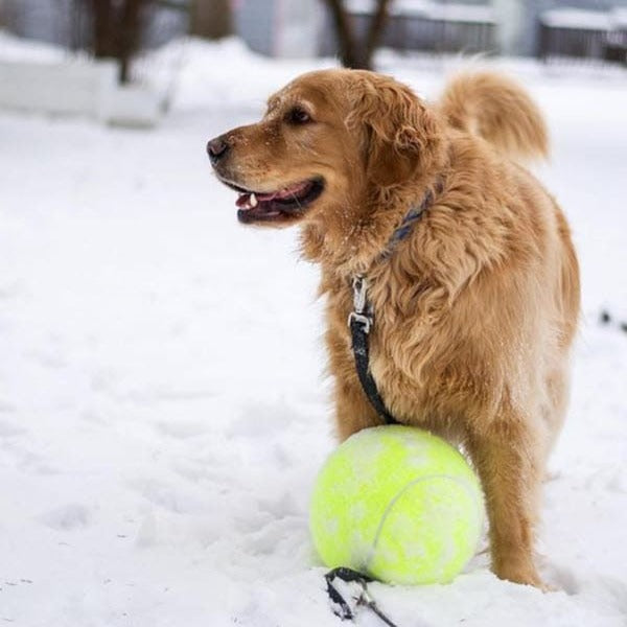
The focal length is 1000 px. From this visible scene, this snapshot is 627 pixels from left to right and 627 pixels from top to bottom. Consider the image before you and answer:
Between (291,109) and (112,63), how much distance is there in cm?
1040

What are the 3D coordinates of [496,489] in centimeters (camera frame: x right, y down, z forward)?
(54, 52, 295)

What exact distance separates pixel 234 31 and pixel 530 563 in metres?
26.5

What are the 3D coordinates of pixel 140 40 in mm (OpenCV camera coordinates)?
(-2483, -3924, 14406)

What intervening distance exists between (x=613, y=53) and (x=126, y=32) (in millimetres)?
17720

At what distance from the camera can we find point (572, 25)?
2988cm

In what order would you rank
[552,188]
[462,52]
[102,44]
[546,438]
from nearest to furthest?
[546,438] → [462,52] → [552,188] → [102,44]

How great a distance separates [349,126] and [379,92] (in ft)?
0.45

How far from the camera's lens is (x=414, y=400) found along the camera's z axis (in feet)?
9.53

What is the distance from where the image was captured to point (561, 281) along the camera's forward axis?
10.8ft

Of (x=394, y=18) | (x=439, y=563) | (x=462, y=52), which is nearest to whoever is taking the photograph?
(x=439, y=563)

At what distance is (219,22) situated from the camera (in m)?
25.5

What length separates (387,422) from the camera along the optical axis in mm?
3088

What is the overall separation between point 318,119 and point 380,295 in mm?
552

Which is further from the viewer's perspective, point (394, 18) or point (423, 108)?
point (394, 18)

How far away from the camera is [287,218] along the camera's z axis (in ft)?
9.58

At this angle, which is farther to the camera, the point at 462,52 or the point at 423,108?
the point at 462,52

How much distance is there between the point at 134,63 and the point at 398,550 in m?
13.1

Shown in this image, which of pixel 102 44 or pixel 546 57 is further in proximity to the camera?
pixel 546 57

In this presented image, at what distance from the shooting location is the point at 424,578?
2652 millimetres

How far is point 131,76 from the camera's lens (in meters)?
14.8

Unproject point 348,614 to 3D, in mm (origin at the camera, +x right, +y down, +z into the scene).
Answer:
(87, 747, 2484)

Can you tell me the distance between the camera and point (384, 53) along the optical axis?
27438 mm
